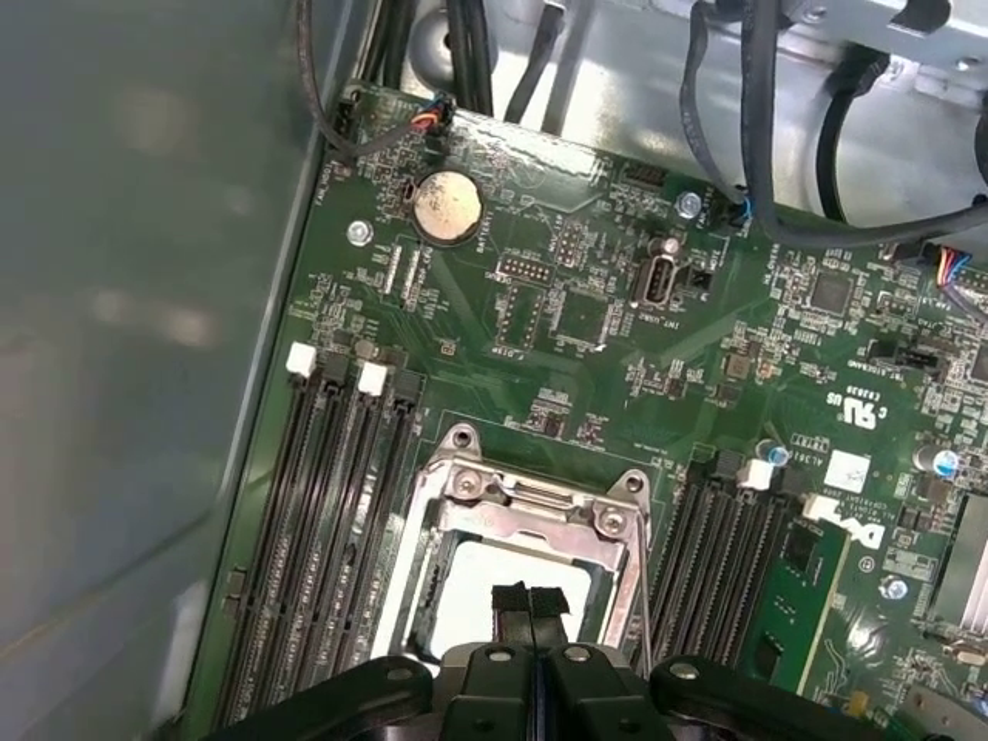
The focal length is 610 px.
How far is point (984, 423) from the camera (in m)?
0.198
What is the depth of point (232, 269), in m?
0.150
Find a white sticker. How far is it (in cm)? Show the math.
Position in the image: (845, 470)
Opposite edges: (827, 466), (866, 477)
Apparent size = sqrt((866 - 827)^2 + (477 - 466)^2) = 41 px
True size ≈ 1.4 cm
Depth = focal length * true size / apparent size = 610 * 1.4 / 41 = 20.8 cm
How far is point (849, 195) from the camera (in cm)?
20.6
